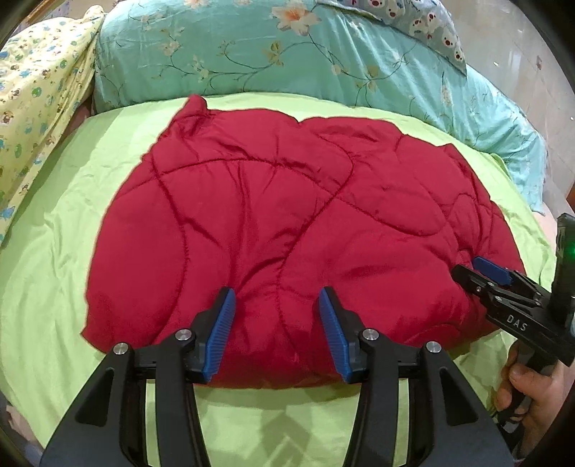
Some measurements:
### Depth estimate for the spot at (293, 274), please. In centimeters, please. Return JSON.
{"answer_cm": 12.6}

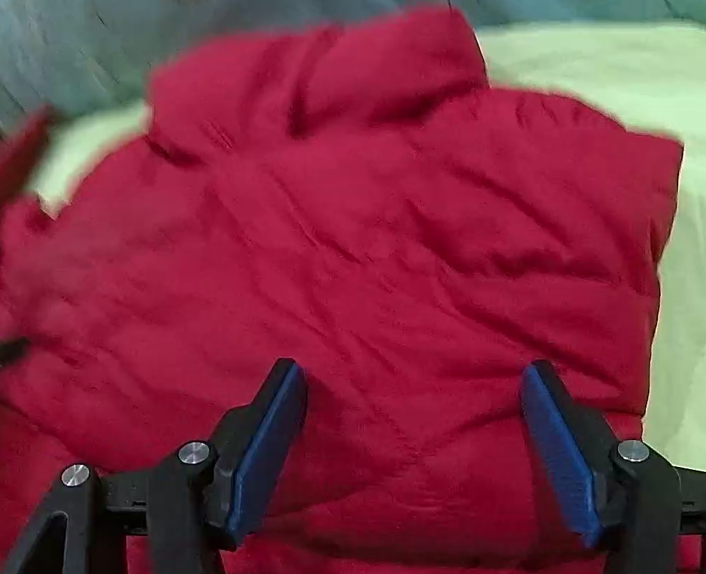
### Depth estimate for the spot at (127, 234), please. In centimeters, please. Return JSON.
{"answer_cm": 21.1}

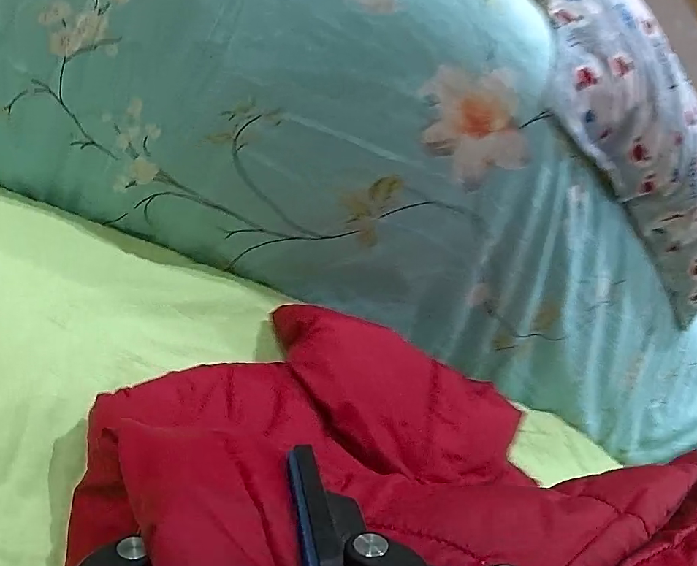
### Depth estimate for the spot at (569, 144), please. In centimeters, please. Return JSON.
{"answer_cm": 38.2}

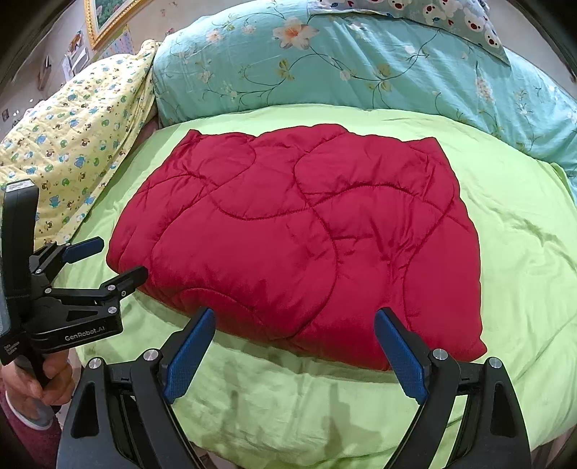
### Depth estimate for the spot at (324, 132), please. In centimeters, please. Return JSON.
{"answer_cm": 28.4}

